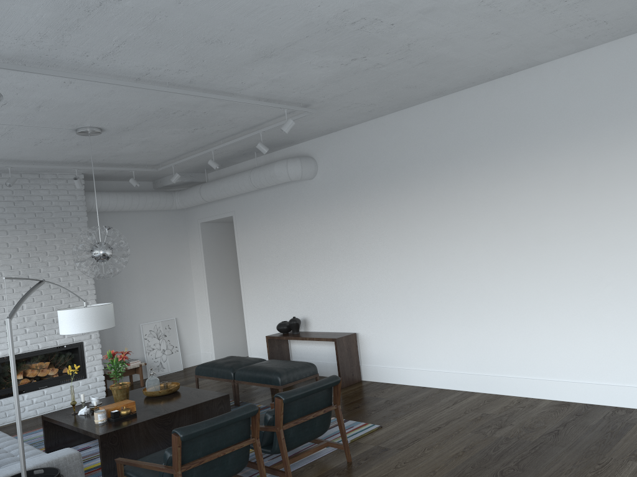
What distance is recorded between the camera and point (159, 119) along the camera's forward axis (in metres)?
5.61

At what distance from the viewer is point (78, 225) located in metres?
7.81

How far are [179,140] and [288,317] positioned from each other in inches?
117

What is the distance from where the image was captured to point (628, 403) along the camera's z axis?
4.88m

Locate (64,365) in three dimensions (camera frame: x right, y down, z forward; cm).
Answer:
(-345, 173, 749)

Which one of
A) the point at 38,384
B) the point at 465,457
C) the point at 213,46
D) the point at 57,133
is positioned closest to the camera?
the point at 213,46

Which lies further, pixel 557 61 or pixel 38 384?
pixel 38 384

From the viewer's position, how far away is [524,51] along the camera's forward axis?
481cm

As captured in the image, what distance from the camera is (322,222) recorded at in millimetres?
7402

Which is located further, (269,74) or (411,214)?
(411,214)

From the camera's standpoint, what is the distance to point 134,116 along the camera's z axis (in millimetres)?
5400

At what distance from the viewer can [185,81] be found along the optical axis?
180 inches

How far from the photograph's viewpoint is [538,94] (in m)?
5.28

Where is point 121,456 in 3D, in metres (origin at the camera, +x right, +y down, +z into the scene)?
(-1.65, 1.84, 4.64)

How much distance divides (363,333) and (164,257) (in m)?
4.06

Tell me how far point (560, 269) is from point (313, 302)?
11.2ft

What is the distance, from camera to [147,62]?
406 cm

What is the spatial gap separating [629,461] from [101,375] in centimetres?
661

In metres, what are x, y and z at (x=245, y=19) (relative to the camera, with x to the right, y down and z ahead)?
(-0.47, -1.41, 3.54)

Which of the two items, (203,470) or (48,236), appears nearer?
(203,470)

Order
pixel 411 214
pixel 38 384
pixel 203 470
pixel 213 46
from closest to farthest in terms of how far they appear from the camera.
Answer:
1. pixel 203 470
2. pixel 213 46
3. pixel 411 214
4. pixel 38 384

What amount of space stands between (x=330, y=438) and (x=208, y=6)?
369 centimetres

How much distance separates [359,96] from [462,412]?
329 cm
